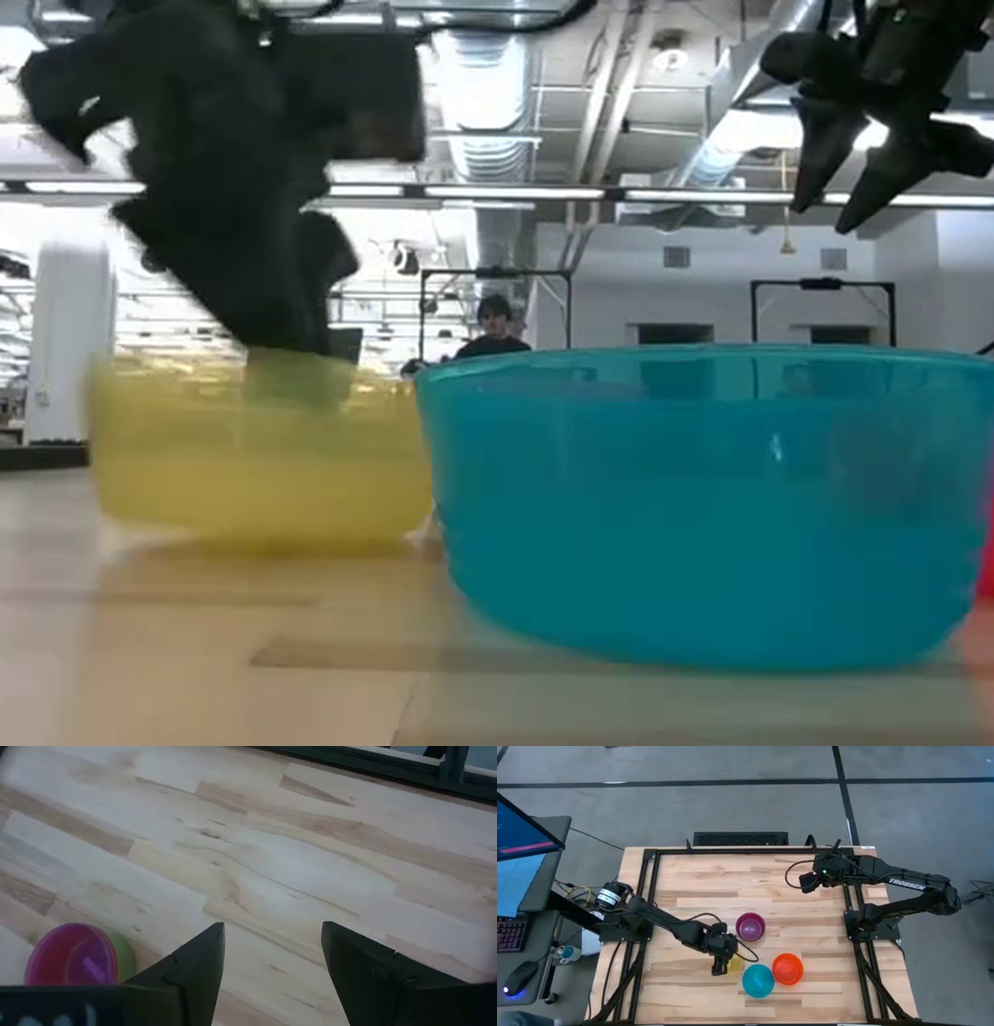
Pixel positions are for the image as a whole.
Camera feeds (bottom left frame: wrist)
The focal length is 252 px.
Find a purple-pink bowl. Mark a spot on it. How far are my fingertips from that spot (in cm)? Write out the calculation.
Where the fingertips would meet: pixel (273, 930), depth ≈ 10.9 cm
Purple-pink bowl: pixel (74, 955), depth ≈ 33.1 cm
Forward = object depth - fingertip depth = 33.1 - 10.9 = 22.2 cm
Right of the fingertips ≈ -24.3 cm
Down from the fingertips ≈ 7.2 cm
Distance = √(forward² + right² + down²) = √(22.2² + (-24.3)² + 7.2²) = 33.7 cm
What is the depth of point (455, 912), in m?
0.28
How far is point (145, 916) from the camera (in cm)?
35.0
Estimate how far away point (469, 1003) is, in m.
0.04
